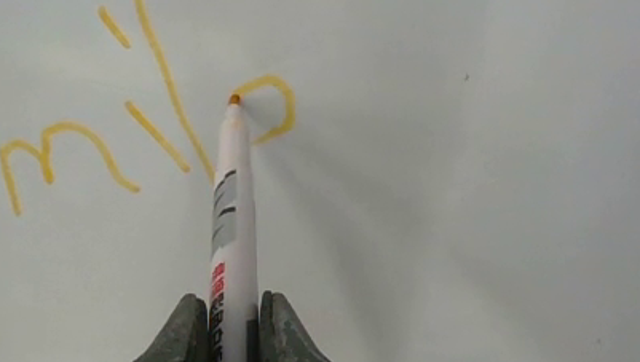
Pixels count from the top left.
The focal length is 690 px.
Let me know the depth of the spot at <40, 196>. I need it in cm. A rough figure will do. About 23 cm.
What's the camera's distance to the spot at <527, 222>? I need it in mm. Estimated at 206 mm.
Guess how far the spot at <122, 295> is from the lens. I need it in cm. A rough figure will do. Estimated at 25 cm.
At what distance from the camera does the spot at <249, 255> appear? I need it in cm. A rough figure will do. About 15 cm from the camera.
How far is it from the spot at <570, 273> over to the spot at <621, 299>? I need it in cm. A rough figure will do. Looks like 2 cm.
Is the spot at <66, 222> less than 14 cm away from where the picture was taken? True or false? false
